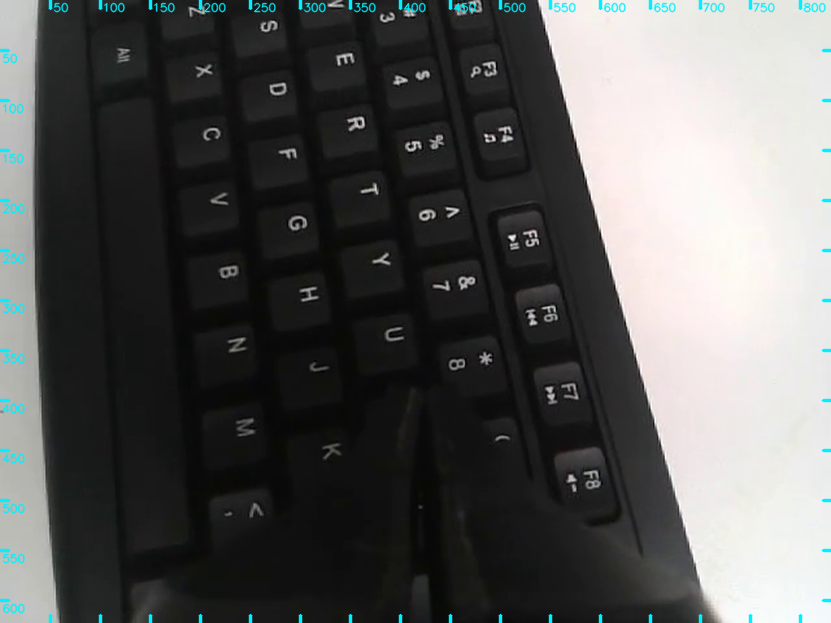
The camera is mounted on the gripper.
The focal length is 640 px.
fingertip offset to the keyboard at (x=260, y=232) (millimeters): left by 39; up by 30; forward by 54
